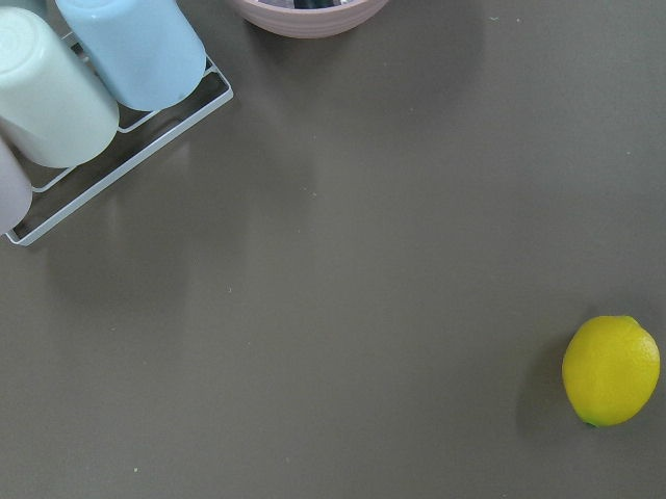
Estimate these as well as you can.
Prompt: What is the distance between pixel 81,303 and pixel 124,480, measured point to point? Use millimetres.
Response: 151

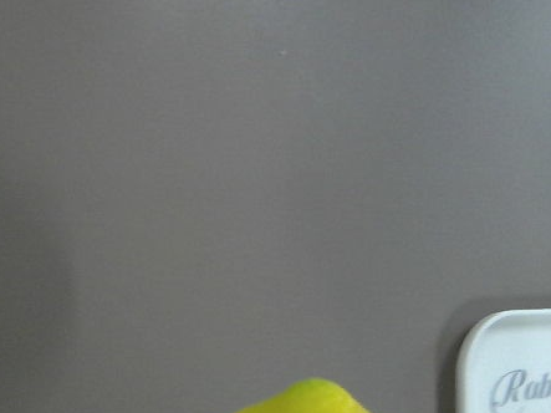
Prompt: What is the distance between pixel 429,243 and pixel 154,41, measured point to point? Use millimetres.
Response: 180

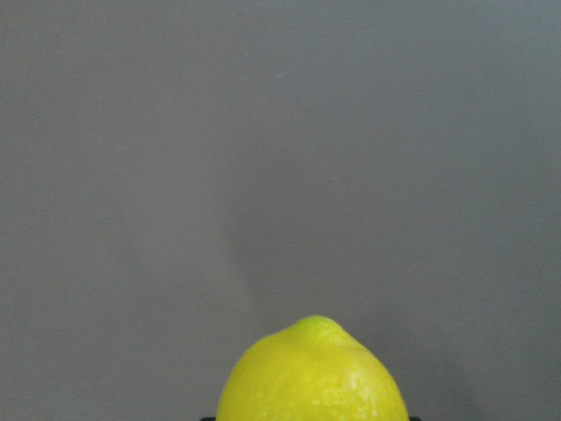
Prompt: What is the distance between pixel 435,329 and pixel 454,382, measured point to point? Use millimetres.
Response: 30

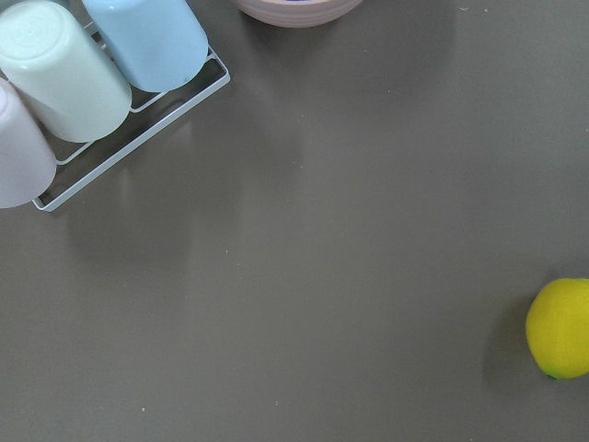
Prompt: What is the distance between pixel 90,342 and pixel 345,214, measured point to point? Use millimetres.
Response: 273

